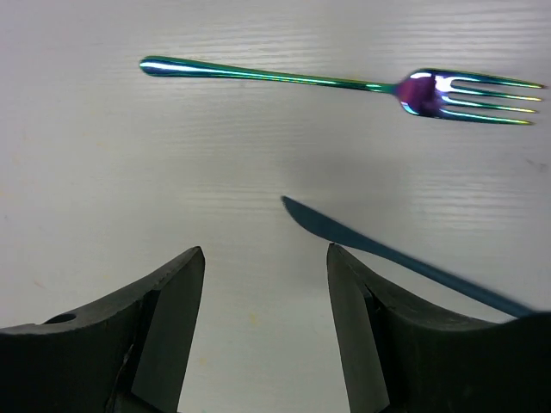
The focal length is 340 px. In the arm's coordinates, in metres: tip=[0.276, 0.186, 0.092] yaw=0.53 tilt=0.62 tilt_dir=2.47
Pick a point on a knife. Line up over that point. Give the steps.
Knife: pixel (316, 223)
Spot straight below the gripper: (296, 209)
Error right in the picture ≈ 0.012 m
Error up in the picture ≈ -0.008 m
Picture right, in the arm's axes = (cos(yaw), sin(yaw)) = (cos(0.53), sin(0.53)) = (0.863, 0.506)
Picture up, in the arm's axes = (-sin(yaw), cos(yaw)) = (-0.506, 0.863)
Move = error right · picture right + error up · picture up = 0.012 · (0.863, 0.506) + (-0.008) · (-0.506, 0.863) = (0.014, -0.001) m
New position = tip + move = (0.276, 0.186) + (0.014, -0.001) = (0.290, 0.185) m
Length of the move = √(0.014² + (-0.001)²) = 0.014 m
Already lined up (within 0.02 m)? 0.014 < 0.02, so yes
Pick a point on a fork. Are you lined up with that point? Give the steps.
Fork: pixel (427, 92)
Spot straight below the gripper: (296, 209)
Error right in the picture ≈ 0.068 m
Error up in the picture ≈ 0.067 m
Picture right, in the arm's axes = (cos(yaw), sin(yaw)) = (cos(0.53), sin(0.53)) = (0.863, 0.506)
Picture up, in the arm's axes = (-sin(yaw), cos(yaw)) = (-0.506, 0.863)
Move = error right · picture right + error up · picture up = 0.068 · (0.863, 0.506) + 0.067 · (-0.506, 0.863) = (0.025, 0.092) m
New position = tip + move = (0.276, 0.186) + (0.025, 0.092) = (0.301, 0.278) m
Length of the move = √(0.025² + 0.092²) = 0.095 m
Lined up (within 0.02 m)? 0.095 ≥ 0.02, so no
